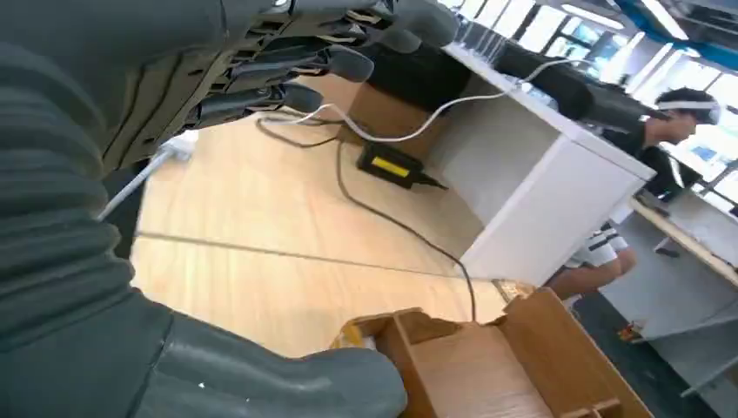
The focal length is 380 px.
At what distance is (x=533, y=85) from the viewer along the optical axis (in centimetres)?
52.3

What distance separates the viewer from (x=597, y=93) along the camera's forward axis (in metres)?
0.468

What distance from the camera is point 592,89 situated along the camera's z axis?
0.467 m

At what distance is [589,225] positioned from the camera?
546mm

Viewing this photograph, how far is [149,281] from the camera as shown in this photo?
28.8cm

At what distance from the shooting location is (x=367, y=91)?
673 mm

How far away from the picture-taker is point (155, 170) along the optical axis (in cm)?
38.9

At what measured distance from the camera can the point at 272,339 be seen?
0.305m
